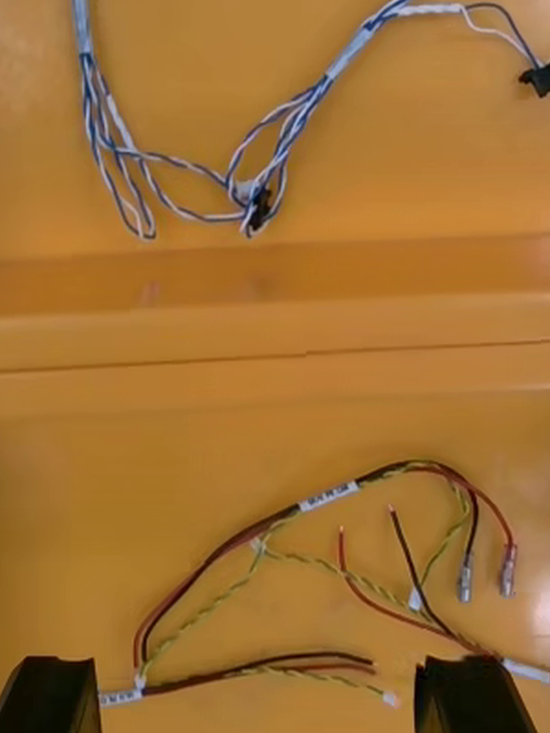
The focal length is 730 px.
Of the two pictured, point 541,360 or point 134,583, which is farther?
point 134,583

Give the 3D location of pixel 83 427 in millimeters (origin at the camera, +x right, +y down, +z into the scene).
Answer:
(-73, 23, 274)

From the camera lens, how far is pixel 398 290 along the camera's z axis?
20.8 cm

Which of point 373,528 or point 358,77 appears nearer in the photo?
point 358,77

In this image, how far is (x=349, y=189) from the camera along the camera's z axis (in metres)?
0.251

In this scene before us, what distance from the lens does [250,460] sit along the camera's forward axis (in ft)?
0.925

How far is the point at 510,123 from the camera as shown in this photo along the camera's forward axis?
0.247m

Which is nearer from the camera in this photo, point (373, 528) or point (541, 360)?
point (541, 360)

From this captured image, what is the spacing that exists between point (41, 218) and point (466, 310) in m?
0.147

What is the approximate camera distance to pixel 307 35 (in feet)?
0.764

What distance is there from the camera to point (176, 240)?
0.828 ft

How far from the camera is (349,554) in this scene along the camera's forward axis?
0.299 m

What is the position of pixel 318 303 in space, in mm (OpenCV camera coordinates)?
(12, -18, 200)

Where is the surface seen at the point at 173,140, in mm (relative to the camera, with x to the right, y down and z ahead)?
(-35, -77, 242)

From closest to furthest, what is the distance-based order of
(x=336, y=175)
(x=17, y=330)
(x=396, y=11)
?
1. (x=17, y=330)
2. (x=396, y=11)
3. (x=336, y=175)

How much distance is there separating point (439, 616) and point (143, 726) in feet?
0.449

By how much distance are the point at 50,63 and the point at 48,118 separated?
0.058 feet

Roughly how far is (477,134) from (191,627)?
224 mm

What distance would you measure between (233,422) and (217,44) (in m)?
0.135

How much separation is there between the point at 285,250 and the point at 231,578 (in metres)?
0.136

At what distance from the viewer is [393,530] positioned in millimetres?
296

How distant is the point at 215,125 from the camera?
24.1cm

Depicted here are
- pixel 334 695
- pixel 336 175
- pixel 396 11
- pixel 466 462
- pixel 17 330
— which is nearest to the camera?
pixel 17 330
